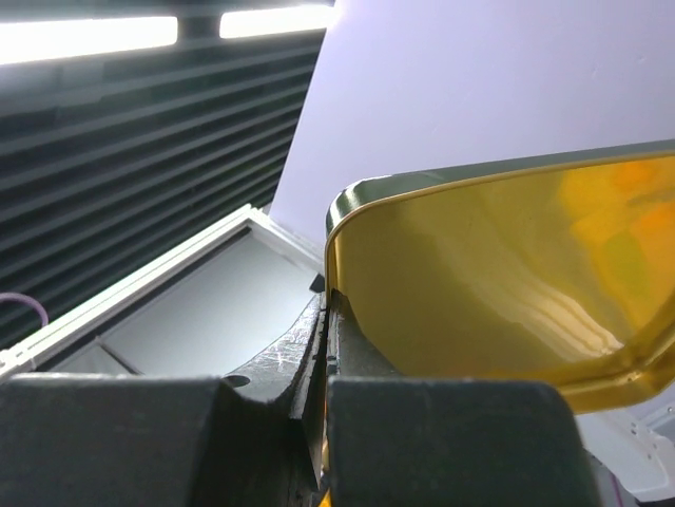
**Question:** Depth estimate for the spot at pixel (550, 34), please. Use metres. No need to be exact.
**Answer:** 0.57 metres

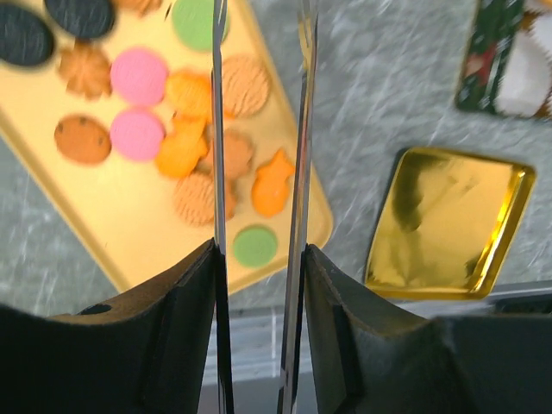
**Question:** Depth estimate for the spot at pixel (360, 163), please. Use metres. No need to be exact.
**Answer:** 0.35 metres

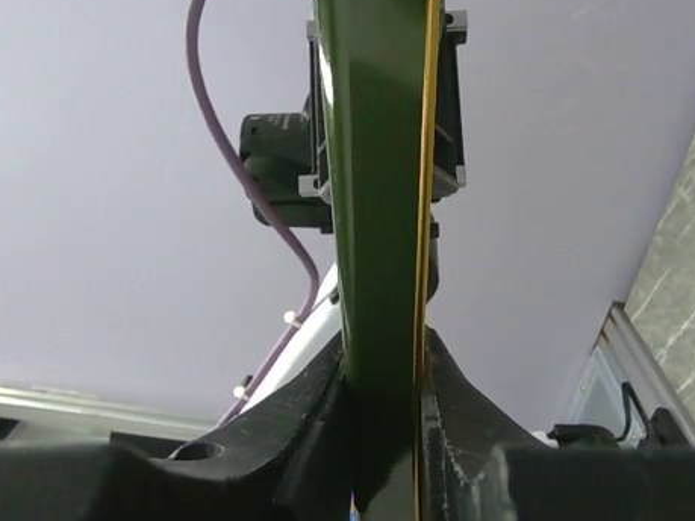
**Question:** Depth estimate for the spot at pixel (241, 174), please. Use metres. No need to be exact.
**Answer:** 0.36 metres

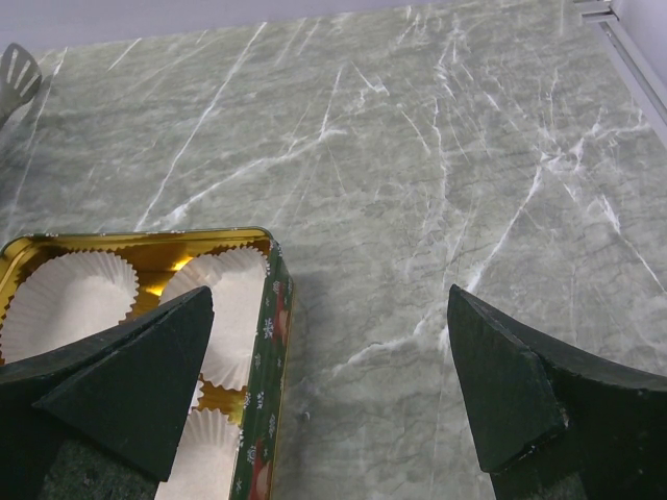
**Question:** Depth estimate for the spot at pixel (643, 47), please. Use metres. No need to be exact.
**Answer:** 0.39 metres

